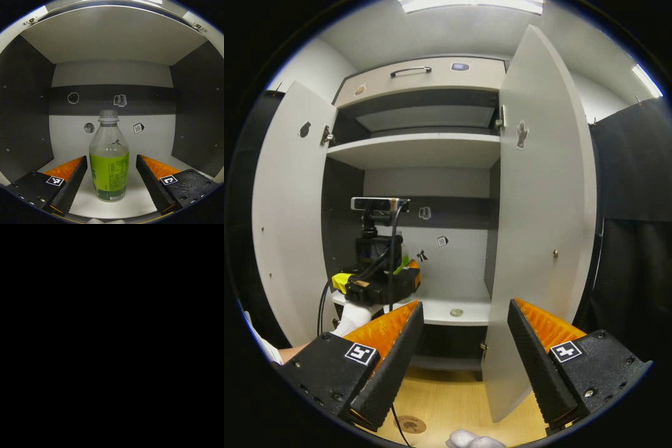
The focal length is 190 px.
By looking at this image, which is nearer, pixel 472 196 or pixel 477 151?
pixel 477 151

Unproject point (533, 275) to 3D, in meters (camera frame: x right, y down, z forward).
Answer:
(0.105, 0.071, 0.207)

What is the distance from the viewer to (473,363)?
44.0 cm

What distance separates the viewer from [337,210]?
1.669 feet

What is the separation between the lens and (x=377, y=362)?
0.197ft

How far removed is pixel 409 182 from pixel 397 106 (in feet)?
1.083

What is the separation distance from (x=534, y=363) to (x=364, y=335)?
10.1cm

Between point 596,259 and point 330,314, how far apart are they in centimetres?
143.4

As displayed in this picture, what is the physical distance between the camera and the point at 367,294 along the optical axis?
236mm

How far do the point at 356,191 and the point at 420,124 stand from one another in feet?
1.190

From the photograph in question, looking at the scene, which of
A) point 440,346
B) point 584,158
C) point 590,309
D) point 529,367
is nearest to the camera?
point 529,367

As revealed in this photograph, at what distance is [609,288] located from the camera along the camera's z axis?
2.551 ft

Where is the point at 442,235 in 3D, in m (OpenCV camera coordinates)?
(-0.021, 0.049, 0.676)

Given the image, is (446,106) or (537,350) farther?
(446,106)

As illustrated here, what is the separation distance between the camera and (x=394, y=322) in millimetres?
108

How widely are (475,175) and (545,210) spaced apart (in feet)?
1.617

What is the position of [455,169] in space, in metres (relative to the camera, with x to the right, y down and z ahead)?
(0.023, -0.225, 0.650)

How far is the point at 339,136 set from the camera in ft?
1.440

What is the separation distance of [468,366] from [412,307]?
53.2 cm

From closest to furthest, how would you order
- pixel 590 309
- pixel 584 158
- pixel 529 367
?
1. pixel 529 367
2. pixel 584 158
3. pixel 590 309

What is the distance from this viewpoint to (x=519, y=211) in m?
0.276

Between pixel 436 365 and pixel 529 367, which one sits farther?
pixel 436 365

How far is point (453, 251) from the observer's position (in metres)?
0.679
